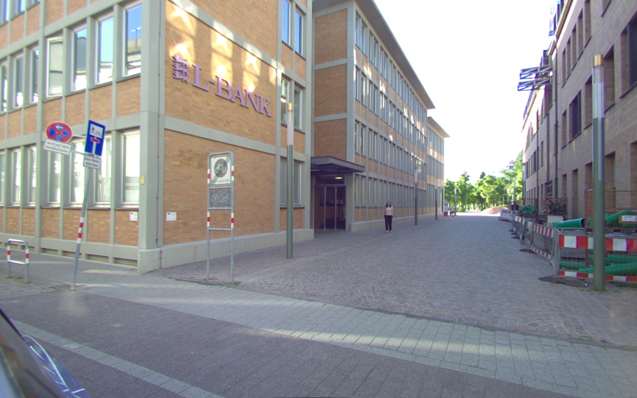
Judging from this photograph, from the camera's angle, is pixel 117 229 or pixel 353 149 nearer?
pixel 117 229

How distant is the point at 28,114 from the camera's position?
10.7 meters

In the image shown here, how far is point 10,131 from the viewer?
11.4 metres

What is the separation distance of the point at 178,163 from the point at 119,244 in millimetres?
2456

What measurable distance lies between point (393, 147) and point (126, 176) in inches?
909

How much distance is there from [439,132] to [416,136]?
1660 cm

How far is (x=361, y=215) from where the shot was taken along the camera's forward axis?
20780mm

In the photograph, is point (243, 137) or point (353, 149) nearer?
point (243, 137)

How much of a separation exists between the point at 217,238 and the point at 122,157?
3.31 m

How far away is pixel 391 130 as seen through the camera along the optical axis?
2707 centimetres

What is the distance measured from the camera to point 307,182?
578 inches

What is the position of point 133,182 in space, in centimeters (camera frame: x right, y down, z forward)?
(-454, -39, 836)

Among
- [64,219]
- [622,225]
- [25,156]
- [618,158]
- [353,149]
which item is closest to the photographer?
[622,225]

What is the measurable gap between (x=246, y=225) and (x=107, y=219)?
3995 mm

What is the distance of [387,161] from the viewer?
85.1ft

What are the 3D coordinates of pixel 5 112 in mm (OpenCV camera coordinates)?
(-10702, -2899, 11512)

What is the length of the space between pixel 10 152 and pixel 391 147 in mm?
23125

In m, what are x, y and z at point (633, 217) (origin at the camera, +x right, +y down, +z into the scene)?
(6.86, 0.42, 7.09)

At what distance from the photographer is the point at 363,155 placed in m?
21.6

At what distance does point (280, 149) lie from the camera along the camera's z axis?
12.9m

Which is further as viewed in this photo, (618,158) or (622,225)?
(618,158)

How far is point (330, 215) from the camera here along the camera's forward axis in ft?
74.3

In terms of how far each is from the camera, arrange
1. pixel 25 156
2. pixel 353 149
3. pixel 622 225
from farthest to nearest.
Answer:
pixel 353 149 > pixel 25 156 > pixel 622 225
